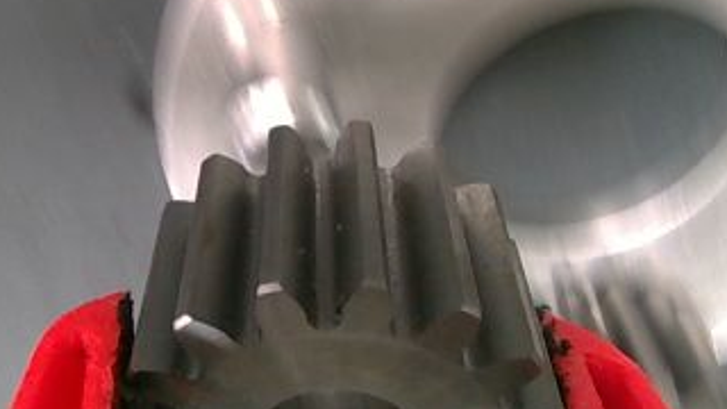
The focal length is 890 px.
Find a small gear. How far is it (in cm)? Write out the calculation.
Pixel: (344, 360)
Edge pixels: (132, 369), (534, 320)
Apparent size = sqrt((534 - 132)^2 + (369 - 320)^2) = 405 px
Physical size: about 3.6 cm
Distance = focal length * physical size / apparent size = 890 * 3.6 / 405 = 7.9 cm
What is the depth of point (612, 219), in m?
0.17
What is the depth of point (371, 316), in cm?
7.6
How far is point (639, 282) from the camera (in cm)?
16.8
